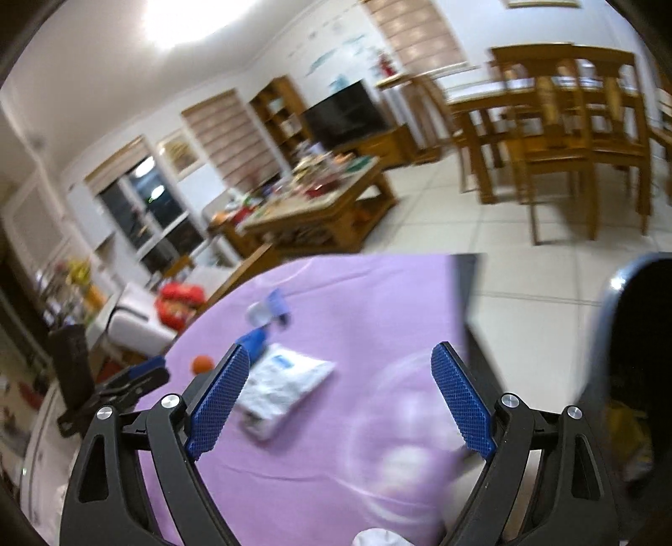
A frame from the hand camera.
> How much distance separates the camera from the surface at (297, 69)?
3.03 metres
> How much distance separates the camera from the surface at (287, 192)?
2.38 metres
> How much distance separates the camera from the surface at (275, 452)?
0.21 metres
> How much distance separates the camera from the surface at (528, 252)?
1.10 metres
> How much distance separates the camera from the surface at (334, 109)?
2.98 metres
